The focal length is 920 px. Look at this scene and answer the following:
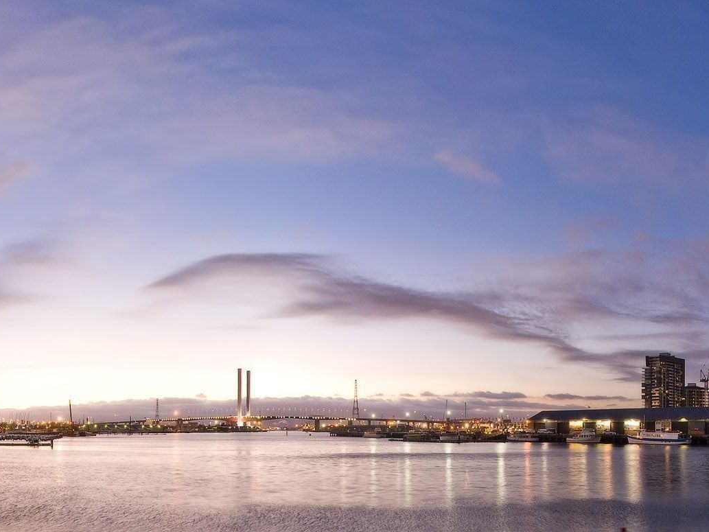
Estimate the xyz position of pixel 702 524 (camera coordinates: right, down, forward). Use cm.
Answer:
(2037, 1589, 6071)

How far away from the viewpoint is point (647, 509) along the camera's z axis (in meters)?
71.7

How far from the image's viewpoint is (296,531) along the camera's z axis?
51.8 m

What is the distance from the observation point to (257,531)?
51.2 m

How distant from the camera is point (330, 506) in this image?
70.0 metres

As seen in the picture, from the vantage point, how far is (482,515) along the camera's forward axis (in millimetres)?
64428

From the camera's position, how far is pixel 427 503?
74.7 meters

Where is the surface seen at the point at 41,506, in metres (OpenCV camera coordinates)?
(-23.80, 18.48, 66.12)

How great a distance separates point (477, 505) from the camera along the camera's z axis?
240ft

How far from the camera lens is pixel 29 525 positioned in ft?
173

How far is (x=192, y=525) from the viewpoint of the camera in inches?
2127
